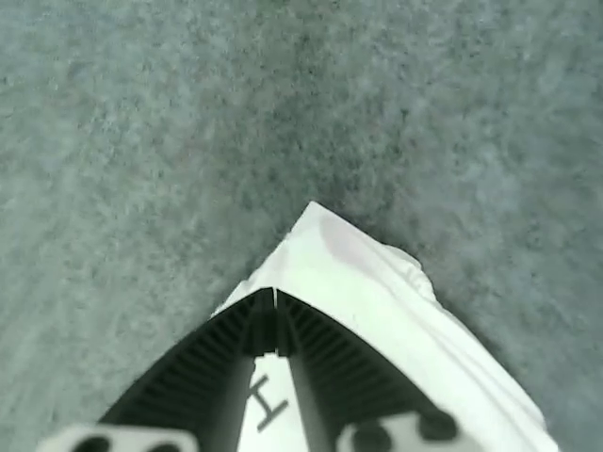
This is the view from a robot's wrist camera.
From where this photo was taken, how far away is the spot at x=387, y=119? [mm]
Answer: 197
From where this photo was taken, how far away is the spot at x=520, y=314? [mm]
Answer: 186
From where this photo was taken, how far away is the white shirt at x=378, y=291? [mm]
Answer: 168
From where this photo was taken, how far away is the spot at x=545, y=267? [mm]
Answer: 185
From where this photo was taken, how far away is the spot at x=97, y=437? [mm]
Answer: 72
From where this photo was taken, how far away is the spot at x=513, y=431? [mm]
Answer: 158
